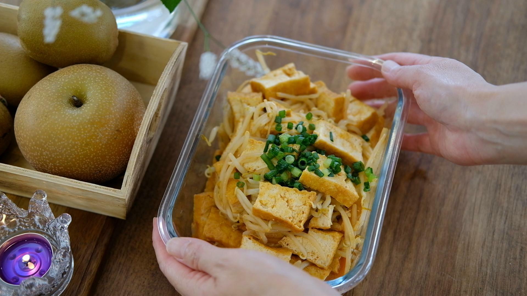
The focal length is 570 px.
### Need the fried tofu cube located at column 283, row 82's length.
Roughly 4.7 centimeters

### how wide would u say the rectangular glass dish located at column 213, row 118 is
Roughly 16.3 centimeters

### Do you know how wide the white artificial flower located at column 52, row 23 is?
Roughly 1.2 centimeters

